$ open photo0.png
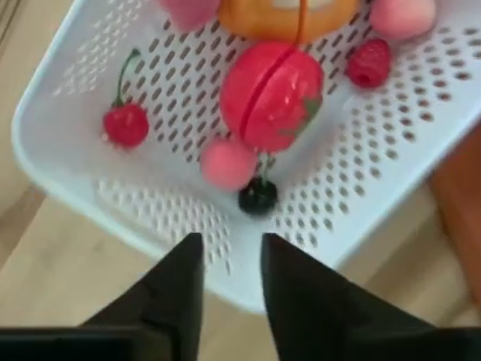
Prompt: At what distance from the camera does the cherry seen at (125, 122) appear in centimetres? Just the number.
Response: 21.3

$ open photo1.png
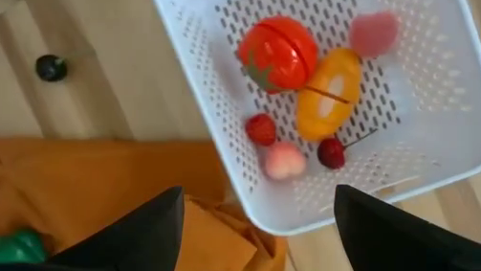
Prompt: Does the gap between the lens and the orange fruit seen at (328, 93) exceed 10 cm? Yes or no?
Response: Yes

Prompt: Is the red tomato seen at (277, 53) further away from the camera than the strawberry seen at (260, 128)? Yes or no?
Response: No

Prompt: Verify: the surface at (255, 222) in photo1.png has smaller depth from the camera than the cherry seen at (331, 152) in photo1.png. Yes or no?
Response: Yes

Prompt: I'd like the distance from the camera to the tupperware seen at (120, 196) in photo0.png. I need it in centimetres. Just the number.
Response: 17.8

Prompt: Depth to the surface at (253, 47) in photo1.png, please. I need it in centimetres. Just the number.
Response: 21.3

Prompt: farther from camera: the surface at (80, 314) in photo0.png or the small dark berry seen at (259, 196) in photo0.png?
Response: surface at (80, 314) in photo0.png

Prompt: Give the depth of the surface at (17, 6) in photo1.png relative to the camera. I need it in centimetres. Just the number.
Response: 28.4

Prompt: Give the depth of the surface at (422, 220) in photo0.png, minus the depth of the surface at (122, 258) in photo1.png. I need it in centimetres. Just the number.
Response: 21.7

